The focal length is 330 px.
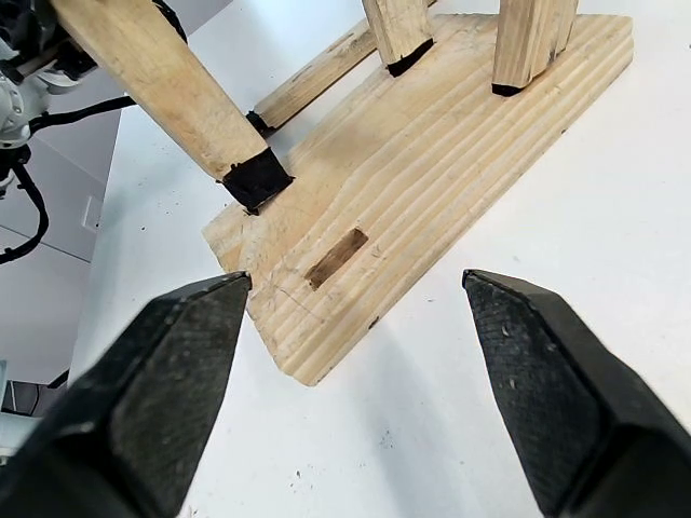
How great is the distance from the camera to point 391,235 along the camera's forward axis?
15.9 cm

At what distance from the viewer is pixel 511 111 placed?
6.58 inches

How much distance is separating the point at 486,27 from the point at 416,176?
127 mm

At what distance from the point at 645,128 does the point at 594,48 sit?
0.052 meters

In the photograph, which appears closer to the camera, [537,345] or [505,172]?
[537,345]

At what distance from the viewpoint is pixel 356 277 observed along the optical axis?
0.156 metres

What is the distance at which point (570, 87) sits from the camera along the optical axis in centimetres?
16.4

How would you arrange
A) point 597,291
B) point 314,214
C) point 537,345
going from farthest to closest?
point 314,214, point 597,291, point 537,345

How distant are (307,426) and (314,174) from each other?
0.143 metres

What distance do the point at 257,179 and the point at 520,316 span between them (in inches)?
6.89

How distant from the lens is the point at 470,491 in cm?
11.1

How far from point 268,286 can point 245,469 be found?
0.086m

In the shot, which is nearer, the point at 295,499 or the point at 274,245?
the point at 295,499

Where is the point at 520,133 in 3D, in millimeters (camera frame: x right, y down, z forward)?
(84, -69, 162)

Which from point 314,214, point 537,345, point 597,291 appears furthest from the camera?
point 314,214

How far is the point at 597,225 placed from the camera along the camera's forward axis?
0.450 feet

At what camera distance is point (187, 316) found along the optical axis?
67 mm

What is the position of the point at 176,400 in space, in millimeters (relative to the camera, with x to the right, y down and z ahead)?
(-33, 25, 63)

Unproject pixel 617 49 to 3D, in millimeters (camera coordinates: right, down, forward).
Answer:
(136, -114, 164)

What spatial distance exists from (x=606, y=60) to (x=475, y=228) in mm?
109

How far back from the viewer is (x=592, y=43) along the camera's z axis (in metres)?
0.166

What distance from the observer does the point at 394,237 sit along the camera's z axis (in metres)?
0.159
